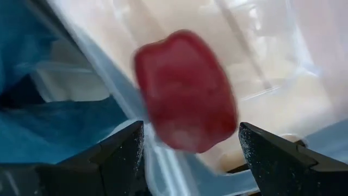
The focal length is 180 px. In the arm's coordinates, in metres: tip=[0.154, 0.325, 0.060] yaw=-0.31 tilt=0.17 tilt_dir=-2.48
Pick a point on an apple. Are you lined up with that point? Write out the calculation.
Apple: pixel (185, 89)
Spot straight below the gripper: (193, 128)
Offset right in the image ≈ -0.006 m
Offset up in the image ≈ 0.025 m
Image right, in the arm's axes = (cos(yaw), sin(yaw)) = (cos(-0.31), sin(-0.31)) = (0.952, -0.305)
Image up, in the arm's axes = (-sin(yaw), cos(yaw)) = (0.305, 0.952)
Move = offset right × image right + offset up × image up = -0.006 × (0.952, -0.305) + 0.025 × (0.305, 0.952) = (0.002, 0.026) m
Target = tip + move = (0.154, 0.325) + (0.002, 0.026) = (0.156, 0.351) m
Length of the move = √(0.002² + 0.026²) = 0.026 m
Lined up (within 0.02 m)? 0.026 ≥ 0.02, so no
